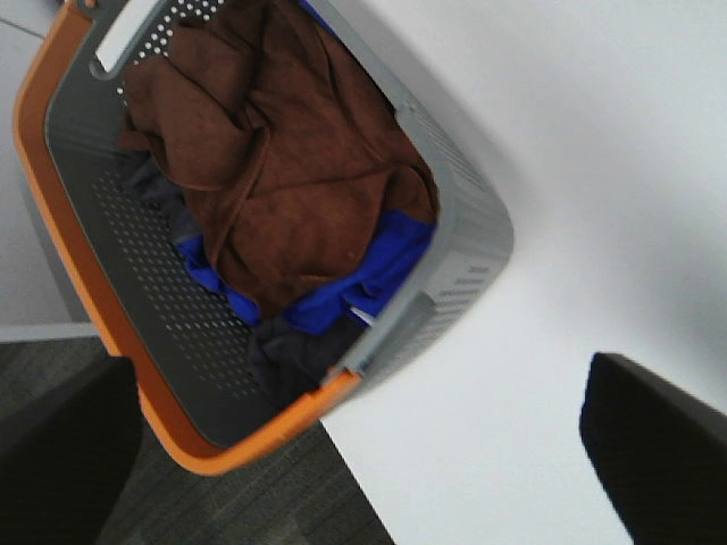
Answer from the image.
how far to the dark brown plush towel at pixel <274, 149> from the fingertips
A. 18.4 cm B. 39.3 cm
B. 39.3 cm
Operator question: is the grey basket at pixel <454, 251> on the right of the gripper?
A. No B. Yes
B. Yes
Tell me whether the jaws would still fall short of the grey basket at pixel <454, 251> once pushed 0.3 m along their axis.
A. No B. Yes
A. No
